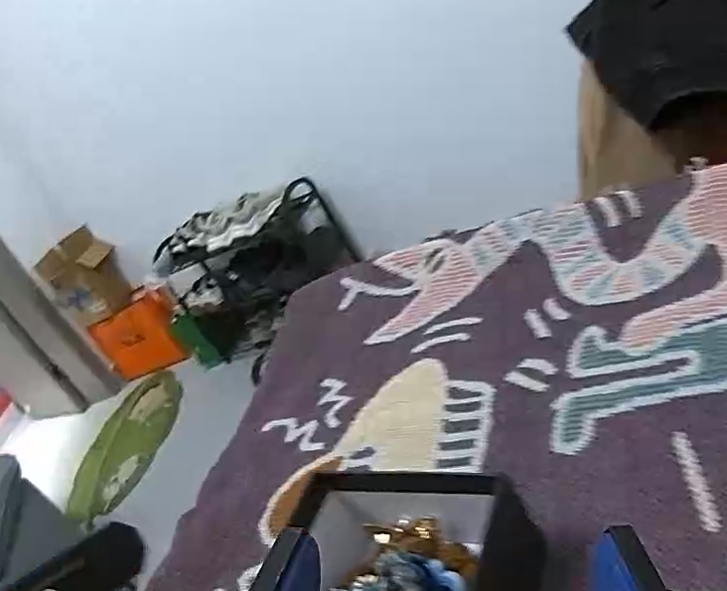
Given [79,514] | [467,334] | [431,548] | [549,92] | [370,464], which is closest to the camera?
[431,548]

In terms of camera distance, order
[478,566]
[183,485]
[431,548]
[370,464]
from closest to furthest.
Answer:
[478,566]
[431,548]
[370,464]
[183,485]

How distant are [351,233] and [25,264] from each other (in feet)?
4.995

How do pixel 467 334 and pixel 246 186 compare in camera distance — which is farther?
pixel 246 186

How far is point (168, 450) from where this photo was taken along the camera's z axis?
2.019 m

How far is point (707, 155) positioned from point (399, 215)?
4.756ft

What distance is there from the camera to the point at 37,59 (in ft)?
6.293

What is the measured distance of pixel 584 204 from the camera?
16.99 inches

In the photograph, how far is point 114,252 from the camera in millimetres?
2411

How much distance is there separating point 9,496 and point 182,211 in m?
1.218

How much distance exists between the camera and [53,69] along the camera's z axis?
1931mm

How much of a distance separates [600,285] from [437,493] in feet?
0.677

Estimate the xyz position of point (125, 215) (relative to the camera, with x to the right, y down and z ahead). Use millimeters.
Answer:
(-934, -334, 2268)

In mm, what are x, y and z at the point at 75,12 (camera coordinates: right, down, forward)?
(-1001, -987, 1773)

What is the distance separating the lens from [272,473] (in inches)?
15.60

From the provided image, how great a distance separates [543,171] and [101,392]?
2.167 meters

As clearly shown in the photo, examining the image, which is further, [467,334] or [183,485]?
[183,485]

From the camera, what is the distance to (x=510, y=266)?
0.450m

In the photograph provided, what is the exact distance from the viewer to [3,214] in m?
2.355

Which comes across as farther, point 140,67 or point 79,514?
point 79,514

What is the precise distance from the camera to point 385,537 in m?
0.284

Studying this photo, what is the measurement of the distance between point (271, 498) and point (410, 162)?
1552 mm

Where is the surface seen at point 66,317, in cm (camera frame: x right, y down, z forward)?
(-133.3, 5.5, 251.0)
